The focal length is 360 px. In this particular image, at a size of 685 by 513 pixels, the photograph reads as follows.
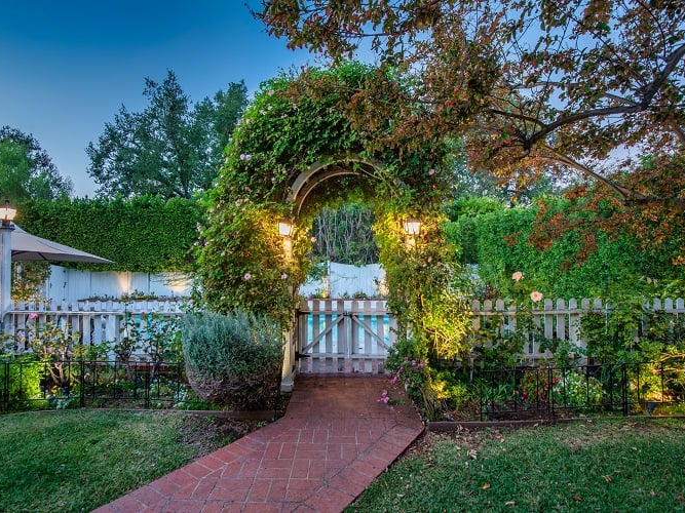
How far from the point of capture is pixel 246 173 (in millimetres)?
4373

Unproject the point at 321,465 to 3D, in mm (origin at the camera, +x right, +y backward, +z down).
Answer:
(-161, -2724, 1596)

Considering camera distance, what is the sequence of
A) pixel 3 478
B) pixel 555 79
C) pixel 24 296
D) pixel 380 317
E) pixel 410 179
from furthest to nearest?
pixel 24 296, pixel 380 317, pixel 410 179, pixel 555 79, pixel 3 478

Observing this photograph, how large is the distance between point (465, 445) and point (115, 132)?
22.6 metres

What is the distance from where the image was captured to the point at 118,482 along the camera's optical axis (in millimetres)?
2460

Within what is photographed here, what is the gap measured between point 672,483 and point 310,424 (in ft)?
8.93

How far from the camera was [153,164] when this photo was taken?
18.2m

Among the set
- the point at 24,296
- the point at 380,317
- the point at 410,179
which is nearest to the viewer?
the point at 410,179

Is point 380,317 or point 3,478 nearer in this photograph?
point 3,478

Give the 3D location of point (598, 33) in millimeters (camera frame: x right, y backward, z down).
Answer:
(2010, -2896, -1761)

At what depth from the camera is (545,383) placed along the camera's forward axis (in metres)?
3.90

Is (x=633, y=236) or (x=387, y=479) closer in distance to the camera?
(x=387, y=479)

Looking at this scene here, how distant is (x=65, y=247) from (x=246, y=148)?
5.37 m

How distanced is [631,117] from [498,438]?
3.31m

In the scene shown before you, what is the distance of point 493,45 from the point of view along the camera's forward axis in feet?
10.2

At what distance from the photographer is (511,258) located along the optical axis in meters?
9.71

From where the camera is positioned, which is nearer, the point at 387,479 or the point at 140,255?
the point at 387,479

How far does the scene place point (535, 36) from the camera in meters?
3.24

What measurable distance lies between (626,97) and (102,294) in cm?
1349

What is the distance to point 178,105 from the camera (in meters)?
19.1

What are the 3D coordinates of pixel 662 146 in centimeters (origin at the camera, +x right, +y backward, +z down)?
(348, -403, -120)

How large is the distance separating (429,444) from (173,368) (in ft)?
10.4

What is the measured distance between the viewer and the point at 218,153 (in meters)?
18.7
